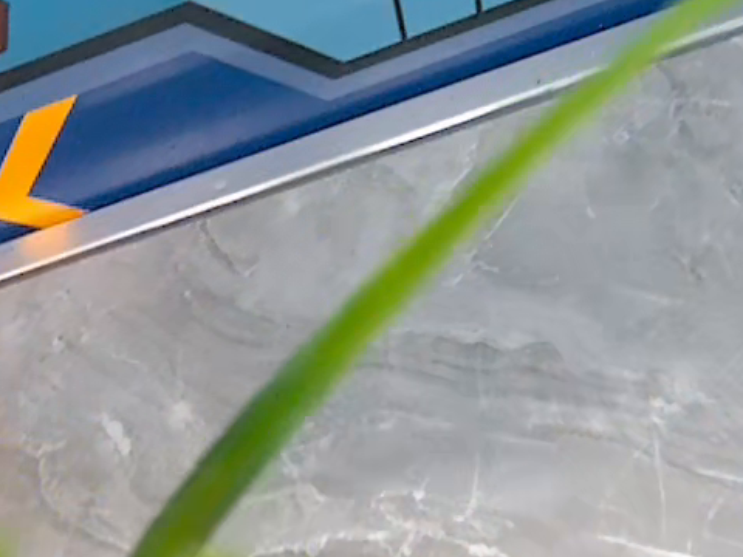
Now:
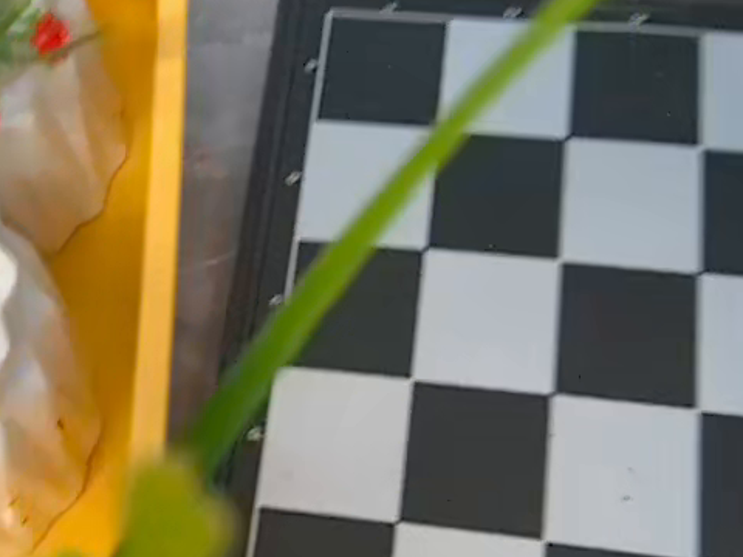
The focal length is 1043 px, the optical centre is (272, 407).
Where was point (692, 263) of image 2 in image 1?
out of view
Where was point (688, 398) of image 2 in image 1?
out of view
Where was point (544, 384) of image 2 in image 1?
out of view
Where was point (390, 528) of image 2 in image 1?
out of view
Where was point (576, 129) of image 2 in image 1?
out of view
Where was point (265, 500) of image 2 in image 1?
out of view
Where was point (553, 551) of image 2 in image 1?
out of view
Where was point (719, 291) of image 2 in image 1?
out of view
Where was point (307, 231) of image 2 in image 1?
out of view
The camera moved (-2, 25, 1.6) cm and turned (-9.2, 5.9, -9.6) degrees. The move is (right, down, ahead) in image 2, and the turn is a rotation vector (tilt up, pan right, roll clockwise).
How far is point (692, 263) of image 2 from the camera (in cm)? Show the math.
In image 1: out of view, so can't triangulate
Depth ≈ 27.4 cm
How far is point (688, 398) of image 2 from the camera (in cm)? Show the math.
In image 1: out of view, so can't triangulate
Depth ≈ 26.3 cm
